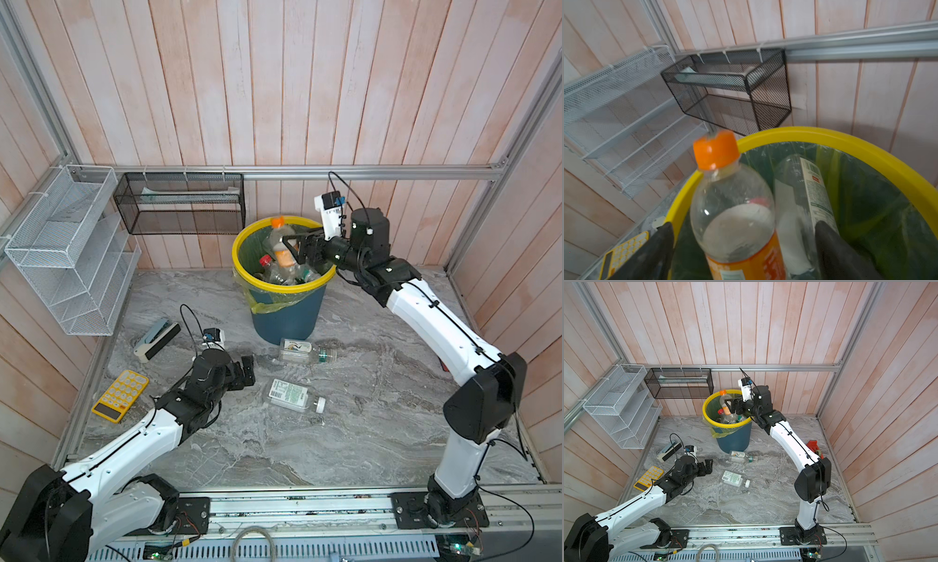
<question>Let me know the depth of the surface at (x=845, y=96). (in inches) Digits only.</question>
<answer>13.4</answer>
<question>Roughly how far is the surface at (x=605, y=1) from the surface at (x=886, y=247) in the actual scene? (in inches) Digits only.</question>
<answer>29.7</answer>
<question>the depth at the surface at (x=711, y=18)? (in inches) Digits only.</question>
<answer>16.6</answer>
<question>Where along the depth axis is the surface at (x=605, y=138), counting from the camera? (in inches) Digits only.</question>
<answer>20.0</answer>
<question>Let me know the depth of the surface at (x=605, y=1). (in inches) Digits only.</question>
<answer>17.1</answer>
